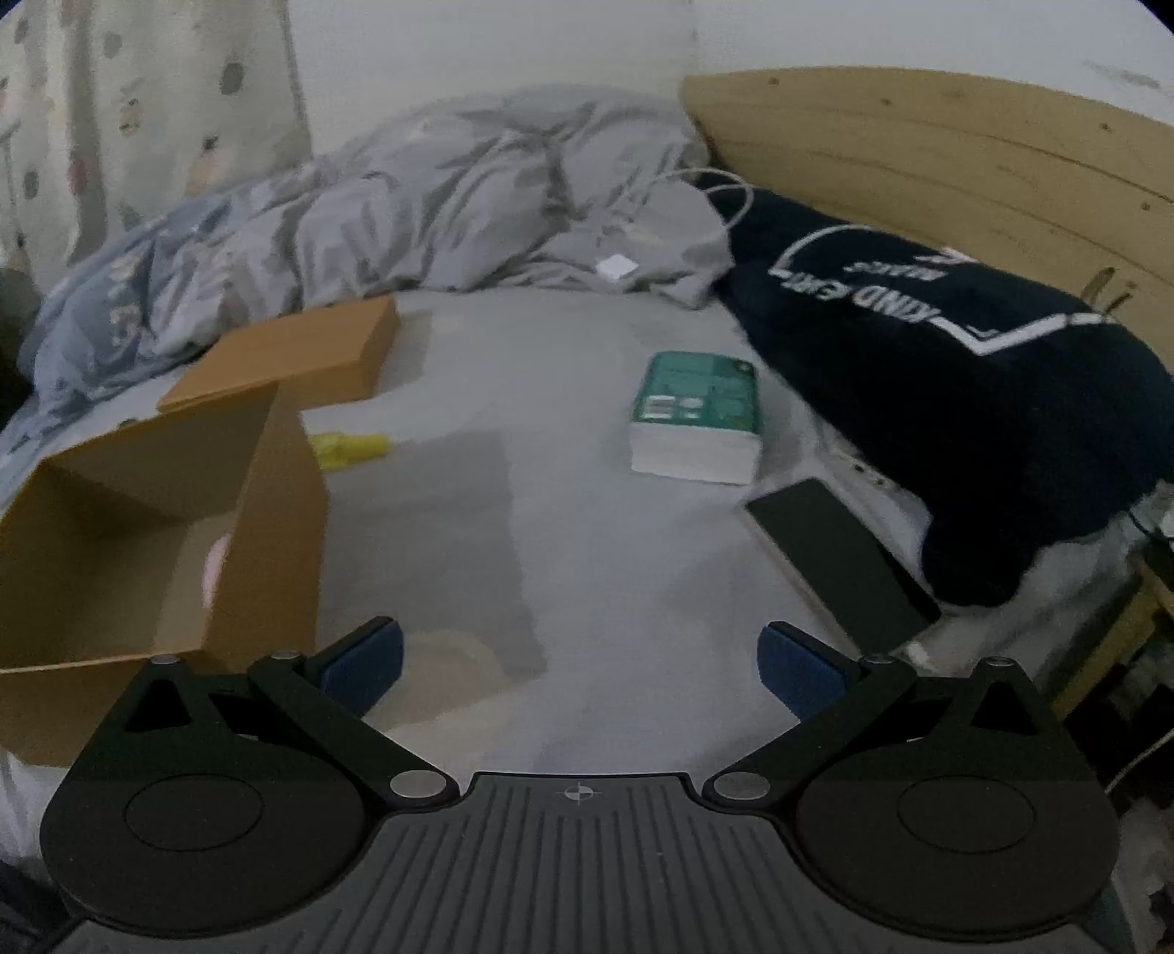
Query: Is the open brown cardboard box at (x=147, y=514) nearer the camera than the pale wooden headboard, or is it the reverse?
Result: the open brown cardboard box
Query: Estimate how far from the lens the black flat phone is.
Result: 341mm
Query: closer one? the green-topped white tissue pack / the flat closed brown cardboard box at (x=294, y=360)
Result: the green-topped white tissue pack
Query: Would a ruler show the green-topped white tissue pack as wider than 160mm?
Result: nope
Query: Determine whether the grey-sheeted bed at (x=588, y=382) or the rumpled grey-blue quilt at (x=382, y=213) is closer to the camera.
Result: the grey-sheeted bed
